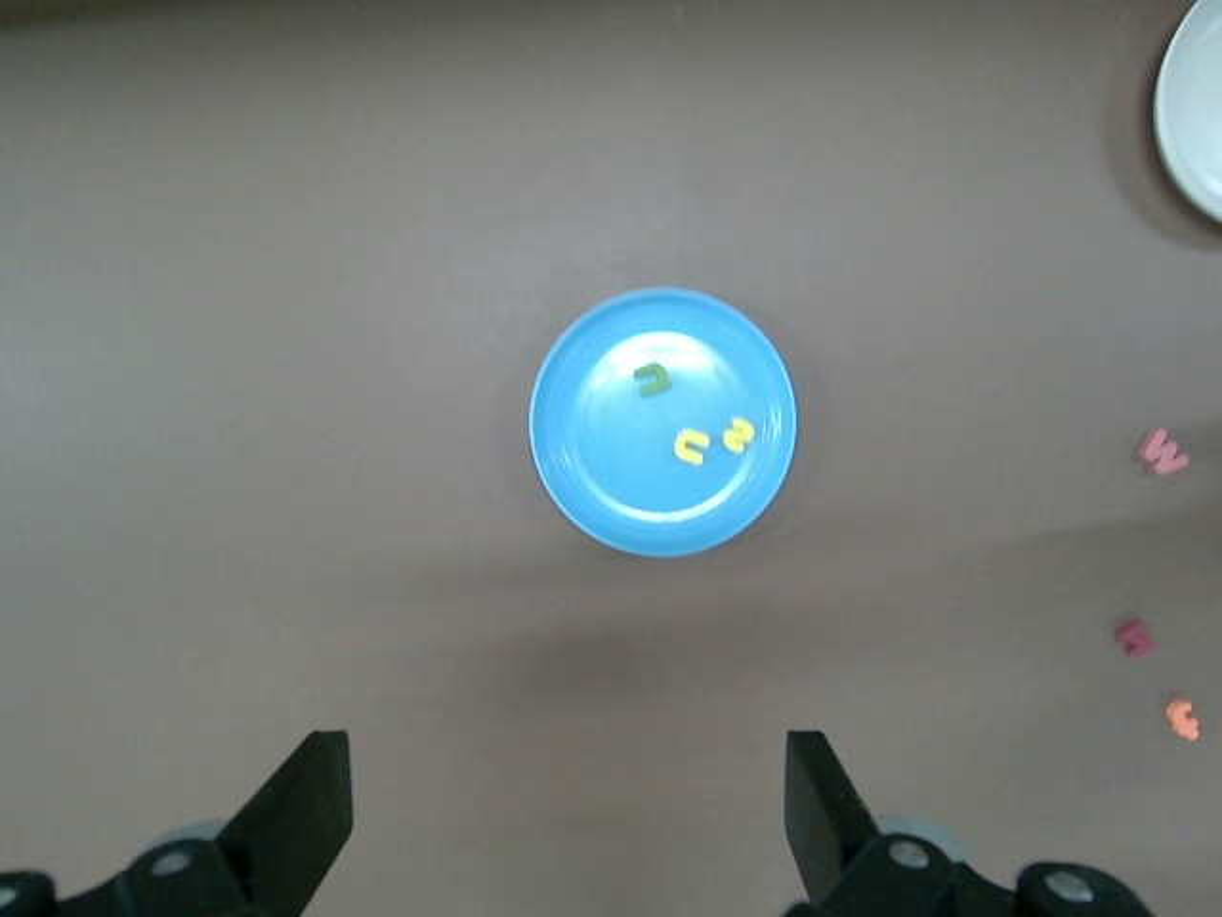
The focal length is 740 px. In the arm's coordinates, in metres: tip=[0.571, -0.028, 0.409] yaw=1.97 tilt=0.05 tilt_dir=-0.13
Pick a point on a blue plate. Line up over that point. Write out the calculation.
Blue plate: pixel (608, 482)
Going straight down, the gripper lands at: (616, 480)
Error right in the image ≈ -0.006 m
Error up in the image ≈ -0.002 m
Image right, in the arm's axes = (cos(yaw), sin(yaw)) = (cos(1.97), sin(1.97)) = (-0.389, 0.921)
Image up, in the arm's axes = (-sin(yaw), cos(yaw)) = (-0.921, -0.389)
Move = error right × image right + error up × image up = -0.006 × (-0.389, 0.921) + (-0.002) × (-0.921, -0.389) = (0.004, -0.005) m
Goal = tip + move = (0.571, -0.028) + (0.004, -0.005) = (0.575, -0.033) m
Length of the move = √(0.004² + (-0.005)²) = 0.006 m
Lined up already (within 0.02 m)? 0.006 < 0.02, so yes
